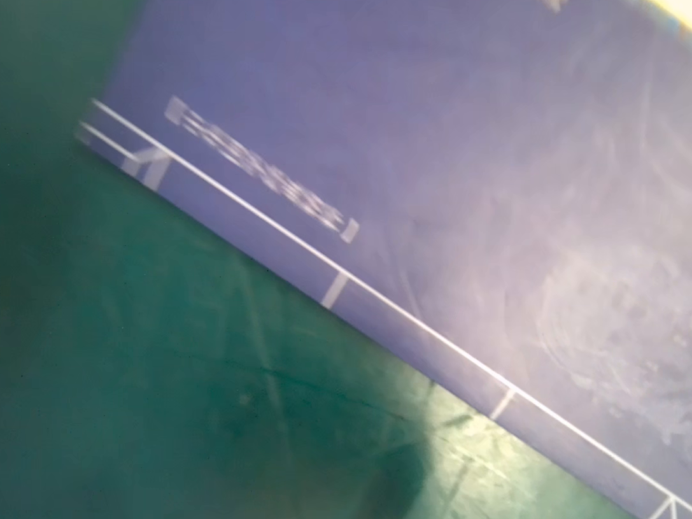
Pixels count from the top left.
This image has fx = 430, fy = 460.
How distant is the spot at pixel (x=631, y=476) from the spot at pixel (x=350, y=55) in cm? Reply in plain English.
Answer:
The distance is about 12.4 cm.
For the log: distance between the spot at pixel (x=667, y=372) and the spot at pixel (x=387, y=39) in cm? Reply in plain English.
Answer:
I get 10.3 cm.
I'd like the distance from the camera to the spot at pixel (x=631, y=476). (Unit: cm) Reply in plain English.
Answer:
Approximately 11.7 cm.
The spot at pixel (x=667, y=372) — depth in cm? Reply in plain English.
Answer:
It's roughly 11.3 cm from the lens.
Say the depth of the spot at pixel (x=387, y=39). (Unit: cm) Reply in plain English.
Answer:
Maybe 9.8 cm.
